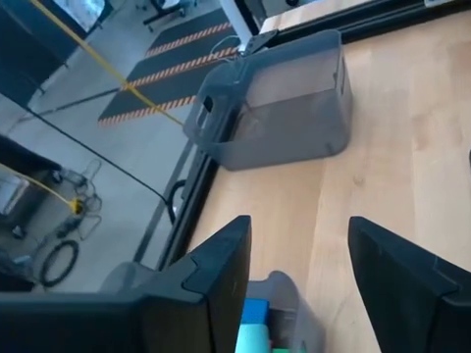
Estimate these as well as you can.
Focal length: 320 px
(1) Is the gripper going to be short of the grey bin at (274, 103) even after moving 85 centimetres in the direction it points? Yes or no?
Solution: No.
